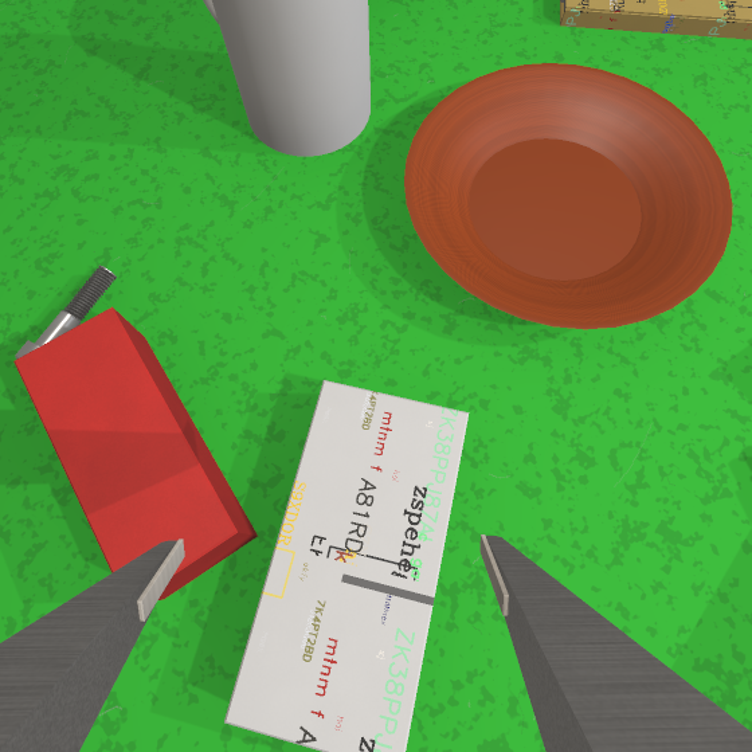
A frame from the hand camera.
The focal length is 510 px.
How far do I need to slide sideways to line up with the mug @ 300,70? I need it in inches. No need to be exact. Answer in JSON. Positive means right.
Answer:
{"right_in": -1}
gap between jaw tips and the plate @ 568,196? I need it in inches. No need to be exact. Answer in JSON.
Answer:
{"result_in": 9}
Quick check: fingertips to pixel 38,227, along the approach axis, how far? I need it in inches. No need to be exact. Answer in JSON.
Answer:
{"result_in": 7}
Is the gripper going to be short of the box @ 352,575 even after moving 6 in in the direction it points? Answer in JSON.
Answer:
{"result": false}
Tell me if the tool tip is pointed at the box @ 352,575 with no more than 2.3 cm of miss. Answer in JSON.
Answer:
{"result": false}
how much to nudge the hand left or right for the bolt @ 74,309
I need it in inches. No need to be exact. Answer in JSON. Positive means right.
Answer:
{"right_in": -5}
